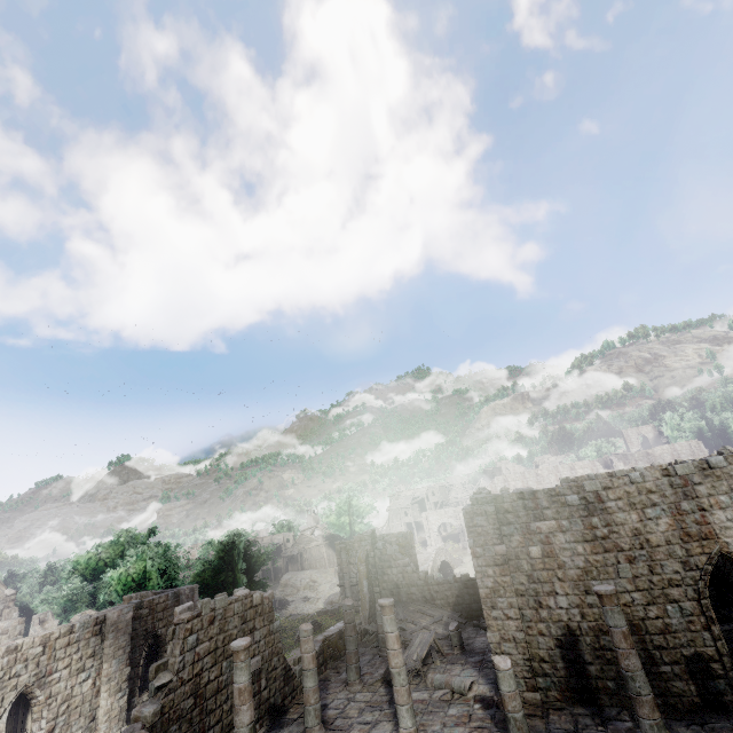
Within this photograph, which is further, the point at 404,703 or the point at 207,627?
the point at 207,627

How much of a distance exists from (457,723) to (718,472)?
12.3m

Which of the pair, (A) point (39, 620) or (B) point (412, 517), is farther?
(B) point (412, 517)

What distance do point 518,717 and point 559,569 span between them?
482cm

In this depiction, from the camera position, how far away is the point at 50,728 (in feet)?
56.9

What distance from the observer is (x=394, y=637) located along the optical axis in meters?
12.5

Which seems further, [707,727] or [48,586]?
[48,586]

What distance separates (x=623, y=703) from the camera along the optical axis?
12.0 metres

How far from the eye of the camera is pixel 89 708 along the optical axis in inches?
745

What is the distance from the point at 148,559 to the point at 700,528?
40.2 metres

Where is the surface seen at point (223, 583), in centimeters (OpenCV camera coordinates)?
(-1240, 1887, 3186)

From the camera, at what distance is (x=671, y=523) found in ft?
41.8

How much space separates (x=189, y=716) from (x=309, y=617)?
2766 centimetres

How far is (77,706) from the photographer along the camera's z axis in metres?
18.5

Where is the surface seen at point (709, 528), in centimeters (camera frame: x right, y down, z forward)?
(1153, 545, 1232)

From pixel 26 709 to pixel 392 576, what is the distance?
19.4m

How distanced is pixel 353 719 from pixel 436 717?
124 inches

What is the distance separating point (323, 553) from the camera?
7400cm

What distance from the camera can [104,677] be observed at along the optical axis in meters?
19.7

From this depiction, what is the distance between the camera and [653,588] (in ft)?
41.0

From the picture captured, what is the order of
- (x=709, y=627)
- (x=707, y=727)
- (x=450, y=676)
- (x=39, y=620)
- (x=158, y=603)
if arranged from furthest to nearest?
1. (x=39, y=620)
2. (x=158, y=603)
3. (x=450, y=676)
4. (x=709, y=627)
5. (x=707, y=727)

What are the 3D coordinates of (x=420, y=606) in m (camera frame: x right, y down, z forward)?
(3.48, 15.36, 23.47)

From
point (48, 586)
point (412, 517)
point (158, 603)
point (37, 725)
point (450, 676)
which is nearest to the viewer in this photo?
point (450, 676)
